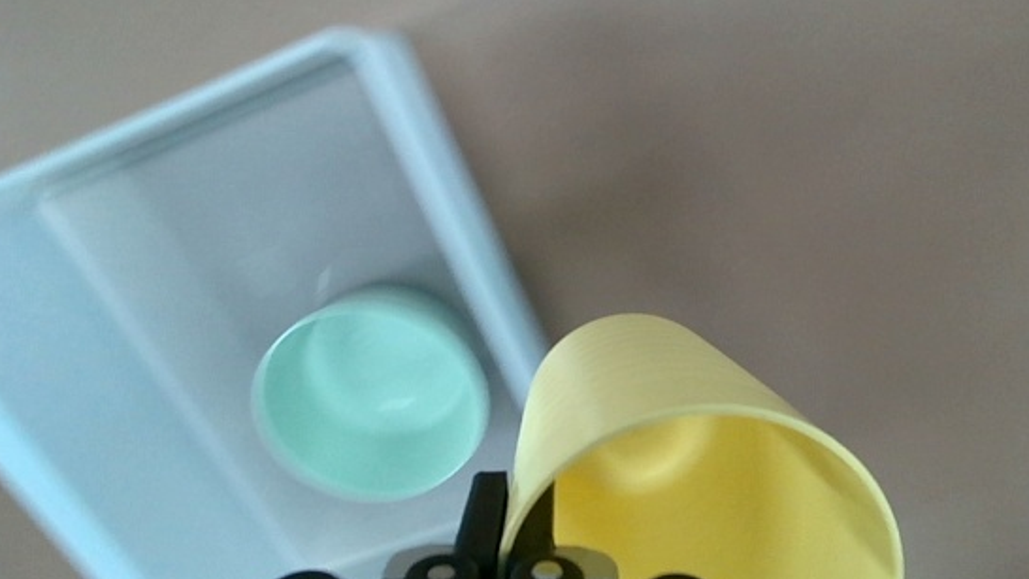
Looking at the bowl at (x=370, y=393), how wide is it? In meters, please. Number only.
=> 0.123
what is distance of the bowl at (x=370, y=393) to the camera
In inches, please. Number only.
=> 17.1
